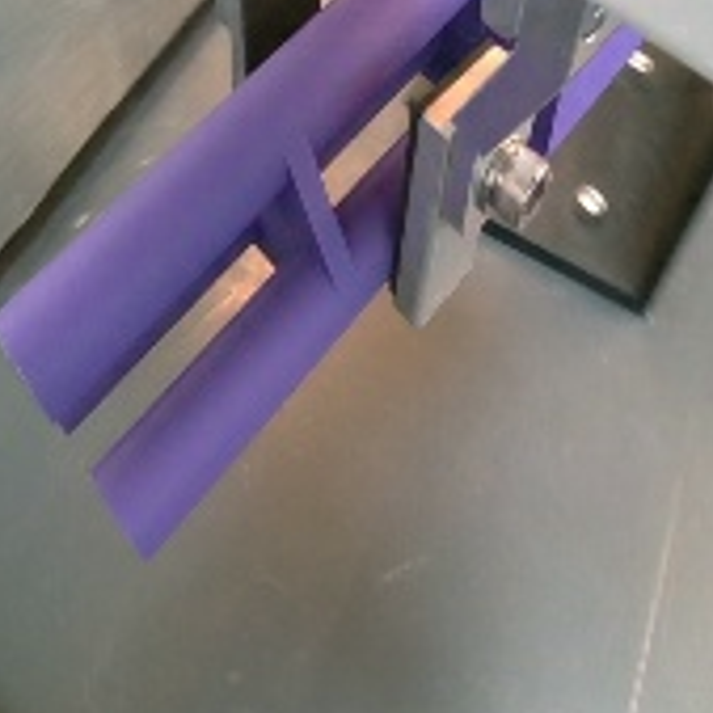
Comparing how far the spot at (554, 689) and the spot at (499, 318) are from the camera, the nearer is the spot at (554, 689).
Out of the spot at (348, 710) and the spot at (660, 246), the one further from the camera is the spot at (660, 246).
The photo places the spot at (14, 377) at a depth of 23.3 centimeters.
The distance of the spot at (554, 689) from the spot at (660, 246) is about 12.2 centimeters.
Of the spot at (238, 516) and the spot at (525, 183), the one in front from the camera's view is the spot at (525, 183).
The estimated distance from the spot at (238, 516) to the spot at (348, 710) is 5.7 centimeters.
